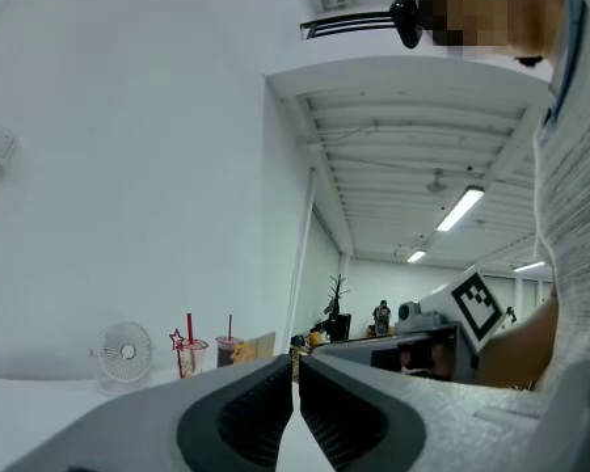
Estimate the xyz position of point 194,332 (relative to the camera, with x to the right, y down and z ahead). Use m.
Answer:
(-0.453, 0.423, 0.764)

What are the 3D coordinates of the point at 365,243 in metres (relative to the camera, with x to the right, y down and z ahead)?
(1.751, 0.160, 4.769)

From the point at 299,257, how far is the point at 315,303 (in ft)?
5.757

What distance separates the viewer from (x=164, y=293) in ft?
2.098

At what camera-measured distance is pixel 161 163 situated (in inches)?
24.47

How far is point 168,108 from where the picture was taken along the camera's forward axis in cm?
61.0

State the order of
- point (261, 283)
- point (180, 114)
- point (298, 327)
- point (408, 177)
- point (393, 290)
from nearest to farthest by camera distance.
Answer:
point (180, 114), point (261, 283), point (408, 177), point (298, 327), point (393, 290)

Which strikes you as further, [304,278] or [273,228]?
[304,278]

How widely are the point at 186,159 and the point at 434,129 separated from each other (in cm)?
203.7

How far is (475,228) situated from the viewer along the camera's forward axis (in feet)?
9.331

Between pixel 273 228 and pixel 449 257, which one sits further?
pixel 449 257

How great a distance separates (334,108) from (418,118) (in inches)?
30.43

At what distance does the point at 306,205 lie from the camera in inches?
82.93

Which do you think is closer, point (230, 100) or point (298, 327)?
point (230, 100)

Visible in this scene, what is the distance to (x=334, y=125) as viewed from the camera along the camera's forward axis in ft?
6.153

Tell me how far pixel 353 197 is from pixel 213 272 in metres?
2.720

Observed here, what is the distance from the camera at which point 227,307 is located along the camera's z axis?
98.7cm

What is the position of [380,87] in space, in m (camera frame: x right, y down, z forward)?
(0.683, -1.229, 1.358)

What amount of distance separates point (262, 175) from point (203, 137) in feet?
1.723

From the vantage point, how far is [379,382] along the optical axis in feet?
0.208

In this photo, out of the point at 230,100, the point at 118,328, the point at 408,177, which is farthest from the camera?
the point at 408,177

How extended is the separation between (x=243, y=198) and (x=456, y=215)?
271.3 centimetres

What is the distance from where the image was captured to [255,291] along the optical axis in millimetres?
1251
